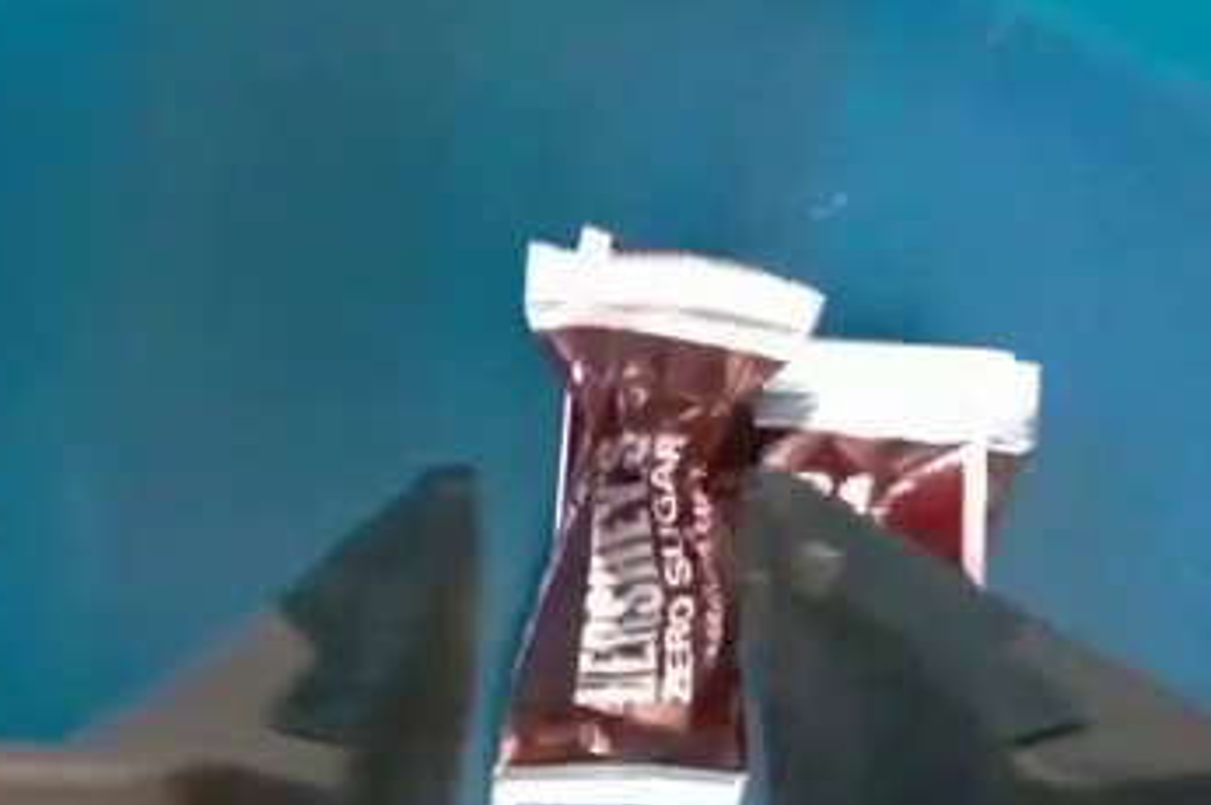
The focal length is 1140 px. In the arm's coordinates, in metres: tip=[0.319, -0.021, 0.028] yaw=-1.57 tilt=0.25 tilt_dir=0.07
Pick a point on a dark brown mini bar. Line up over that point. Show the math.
Dark brown mini bar: at (624, 547)
Going straight down, the gripper lands at: (615, 495)
Offset right in the picture ≈ 0.001 m
Offset up in the picture ≈ -0.006 m
Picture right, in the arm's axes = (cos(yaw), sin(yaw)) = (cos(-1.57), sin(-1.57)) = (0.001, -1.000)
Picture up, in the arm's axes = (-sin(yaw), cos(yaw)) = (1.000, 0.001)
Move = offset right × picture right + offset up × picture up = 0.001 × (0.001, -1.000) + (-0.006) × (1.000, 0.001) = (-0.006, -0.001) m
Target = tip + move = (0.319, -0.021) + (-0.006, -0.001) = (0.313, -0.022) m
Distance to move = √((-0.006)² + (-0.001)²) = 0.006 m
Lined up before the move (within 0.02 m)? 0.006 < 0.02, so yes
